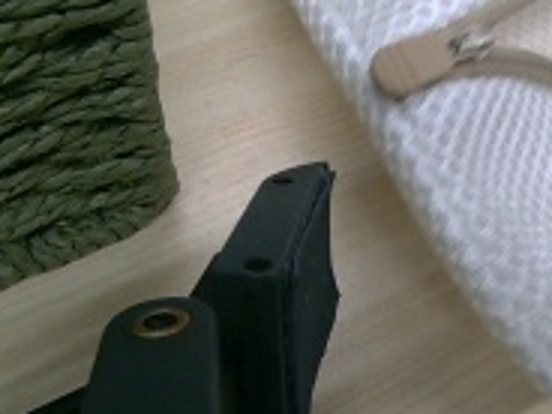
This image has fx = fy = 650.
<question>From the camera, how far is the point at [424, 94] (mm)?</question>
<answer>around 146 millimeters</answer>
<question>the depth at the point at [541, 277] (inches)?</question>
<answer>around 4.9 inches</answer>
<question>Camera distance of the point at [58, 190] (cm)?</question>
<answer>around 13.4 centimeters</answer>
